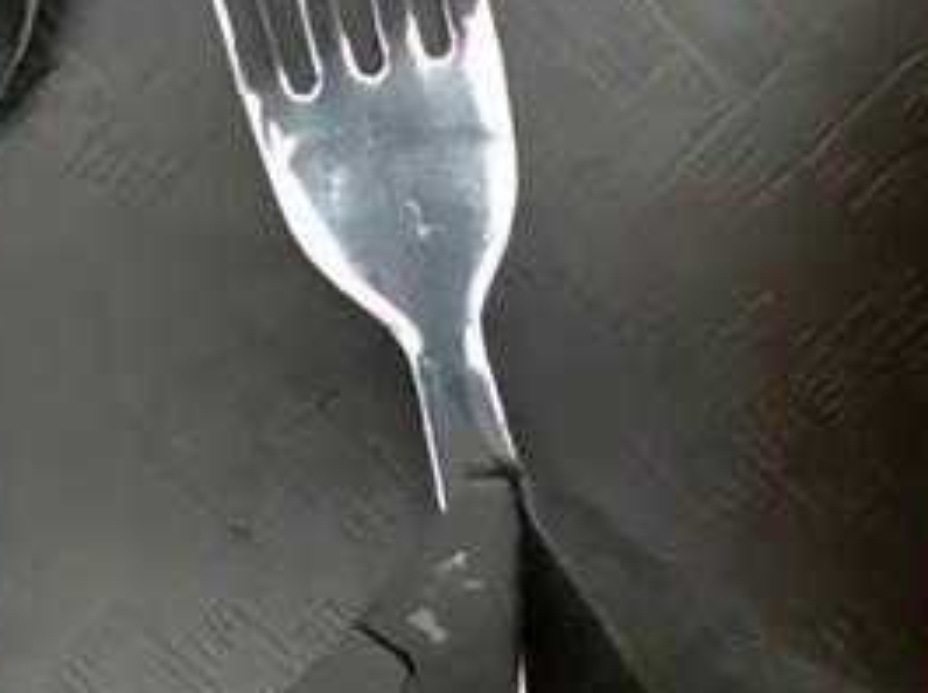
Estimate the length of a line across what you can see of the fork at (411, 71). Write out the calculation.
True size ≈ 2.4 cm
Edge pixels: (251, 117), (500, 47)
Size in pixels = sqrt((500 - 251)^2 + (117 - 47)^2) = 259 px
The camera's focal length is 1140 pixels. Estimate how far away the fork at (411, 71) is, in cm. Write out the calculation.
Distance = focal length * true size / size in pixels = 1140 * 2.4 / 259 = 10.6 cm
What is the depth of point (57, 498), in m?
0.11
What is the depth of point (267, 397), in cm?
11.3
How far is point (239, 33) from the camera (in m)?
0.10
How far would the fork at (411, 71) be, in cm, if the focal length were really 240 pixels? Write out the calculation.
Distance = focal length * true size / size in pixels = 240 * 2.4 / 259 = 2.2 cm
